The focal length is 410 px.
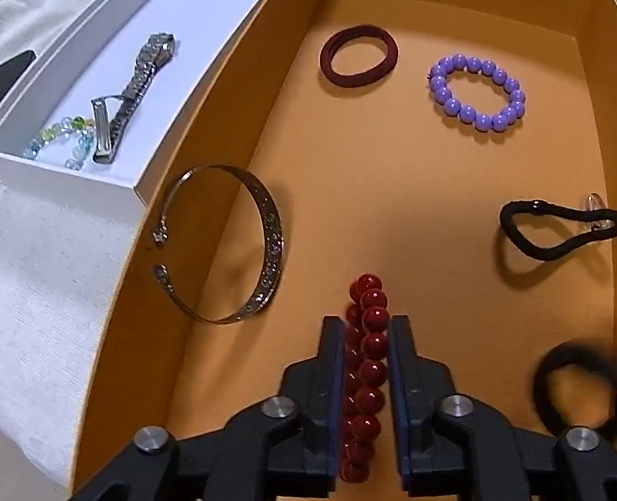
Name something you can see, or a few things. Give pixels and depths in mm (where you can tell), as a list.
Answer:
- hair clip [102, 138]: 200 mm
- silver bangle [227, 243]
- white box [48, 165]
- dark red hair band [357, 57]
- purple bead bracelet [477, 93]
- watch [140, 84]: 223 mm

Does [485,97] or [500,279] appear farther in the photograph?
[485,97]

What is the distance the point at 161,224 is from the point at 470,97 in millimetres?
174

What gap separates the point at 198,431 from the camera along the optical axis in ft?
0.507

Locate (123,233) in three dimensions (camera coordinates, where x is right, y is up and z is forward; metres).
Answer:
(-0.093, 0.007, 0.191)

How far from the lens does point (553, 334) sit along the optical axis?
15.2 centimetres

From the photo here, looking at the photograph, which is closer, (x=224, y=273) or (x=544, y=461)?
(x=544, y=461)

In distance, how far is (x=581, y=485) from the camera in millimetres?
50

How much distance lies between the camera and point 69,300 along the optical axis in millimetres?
183

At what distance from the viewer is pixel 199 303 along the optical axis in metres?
0.175

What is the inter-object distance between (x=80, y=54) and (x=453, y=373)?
0.300 meters

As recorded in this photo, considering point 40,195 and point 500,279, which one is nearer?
point 500,279

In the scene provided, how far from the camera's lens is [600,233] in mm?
160

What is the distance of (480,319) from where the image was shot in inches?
6.24

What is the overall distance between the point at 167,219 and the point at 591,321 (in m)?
0.182

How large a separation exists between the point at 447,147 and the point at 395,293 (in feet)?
0.265

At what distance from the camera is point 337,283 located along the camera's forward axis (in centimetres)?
17.2

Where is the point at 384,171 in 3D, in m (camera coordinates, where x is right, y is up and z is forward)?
(0.036, 0.038, 0.191)
